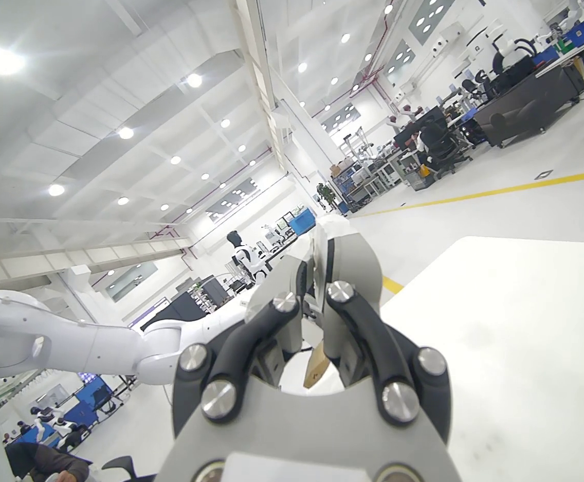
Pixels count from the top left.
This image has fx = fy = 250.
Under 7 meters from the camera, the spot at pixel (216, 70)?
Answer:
yes
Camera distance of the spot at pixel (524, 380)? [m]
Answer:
0.276
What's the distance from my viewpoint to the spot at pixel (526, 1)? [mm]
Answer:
3125
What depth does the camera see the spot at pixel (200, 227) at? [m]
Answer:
6.602
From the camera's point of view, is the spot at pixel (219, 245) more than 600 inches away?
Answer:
no
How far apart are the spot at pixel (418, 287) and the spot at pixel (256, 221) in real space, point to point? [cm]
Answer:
596.8
